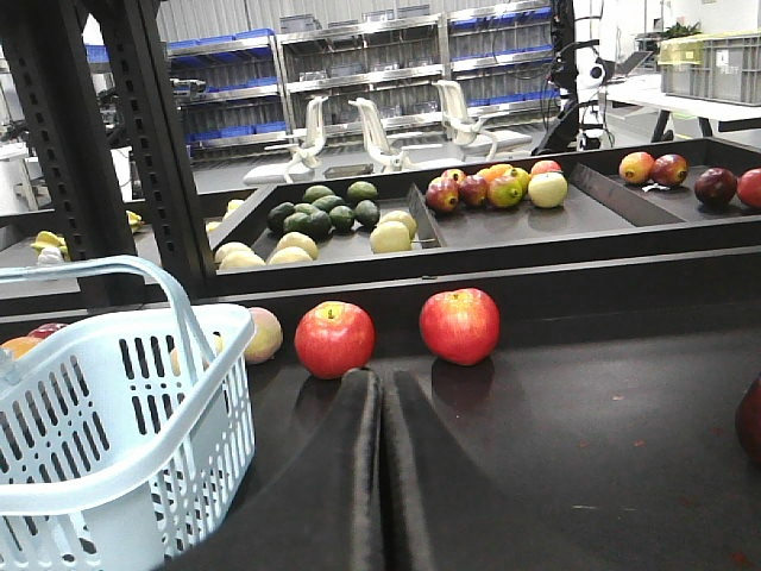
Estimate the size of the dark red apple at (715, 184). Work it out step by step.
Real size ~ 7.4 cm
Edges: (715, 168), (715, 206)
Size in pixels = 206 - 168 = 38 px
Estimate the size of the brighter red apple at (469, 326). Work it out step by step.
Real size ~ 9.5 cm
Edges: (420, 326), (500, 326)
Size in pixels = 500 - 420 = 80 px
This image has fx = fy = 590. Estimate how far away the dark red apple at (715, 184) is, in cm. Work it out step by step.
Depth = focal length * real size / size in pixels = 590 * 7.4 / 38 = 114.9 cm
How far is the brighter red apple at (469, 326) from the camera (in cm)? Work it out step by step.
Depth = focal length * real size / size in pixels = 590 * 9.5 / 80 = 70.1 cm
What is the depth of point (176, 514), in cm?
41.7
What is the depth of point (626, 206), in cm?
118.7
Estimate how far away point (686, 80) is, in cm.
230.1
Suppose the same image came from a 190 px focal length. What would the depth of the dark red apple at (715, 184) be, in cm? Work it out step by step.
Depth = focal length * real size / size in pixels = 190 * 7.4 / 38 = 37.0 cm
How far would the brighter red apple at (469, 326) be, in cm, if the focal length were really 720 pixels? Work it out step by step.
Depth = focal length * real size / size in pixels = 720 * 9.5 / 80 = 85.5 cm
